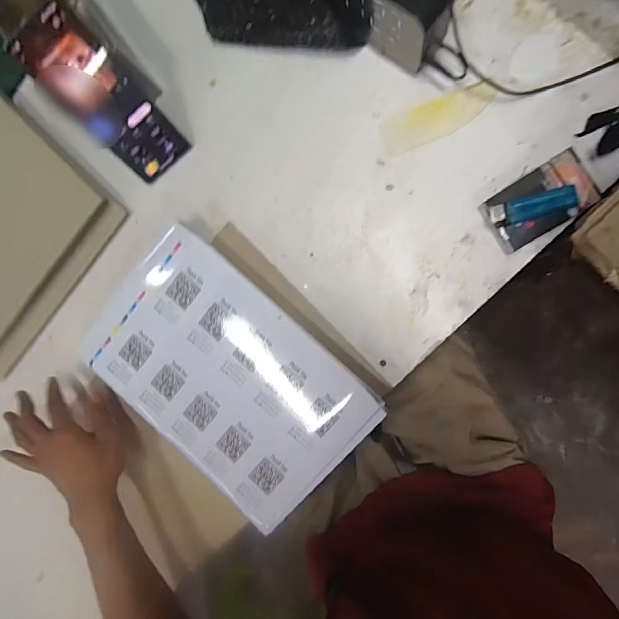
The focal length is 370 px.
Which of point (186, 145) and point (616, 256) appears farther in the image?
point (186, 145)

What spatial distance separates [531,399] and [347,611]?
889 millimetres

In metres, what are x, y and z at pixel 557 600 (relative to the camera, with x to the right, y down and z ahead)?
(0.206, 0.242, 0.280)

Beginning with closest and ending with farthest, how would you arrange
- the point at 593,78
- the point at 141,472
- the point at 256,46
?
the point at 593,78 < the point at 256,46 < the point at 141,472

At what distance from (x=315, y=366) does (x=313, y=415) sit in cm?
5.7

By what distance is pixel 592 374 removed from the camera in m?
0.962

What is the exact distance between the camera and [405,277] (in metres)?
0.422

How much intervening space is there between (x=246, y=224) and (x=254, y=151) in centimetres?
8.5

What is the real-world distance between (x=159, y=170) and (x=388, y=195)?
0.278 metres

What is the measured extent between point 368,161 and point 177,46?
10.51 inches

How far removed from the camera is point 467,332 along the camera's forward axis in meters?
1.047

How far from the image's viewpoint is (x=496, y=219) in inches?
14.89

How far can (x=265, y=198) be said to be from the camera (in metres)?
0.460

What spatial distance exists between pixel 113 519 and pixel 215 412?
0.543ft

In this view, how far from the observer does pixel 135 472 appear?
496mm

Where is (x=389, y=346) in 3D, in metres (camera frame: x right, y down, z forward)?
(0.093, 0.045, 0.424)

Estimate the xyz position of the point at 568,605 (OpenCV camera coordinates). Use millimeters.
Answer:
(211, 242, 274)

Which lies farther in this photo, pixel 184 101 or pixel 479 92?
pixel 184 101

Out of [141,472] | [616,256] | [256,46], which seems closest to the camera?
[616,256]

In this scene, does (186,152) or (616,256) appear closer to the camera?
(616,256)

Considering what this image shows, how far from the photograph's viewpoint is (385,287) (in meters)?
0.427

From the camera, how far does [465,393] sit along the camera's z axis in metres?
0.460

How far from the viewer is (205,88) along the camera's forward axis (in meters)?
0.472
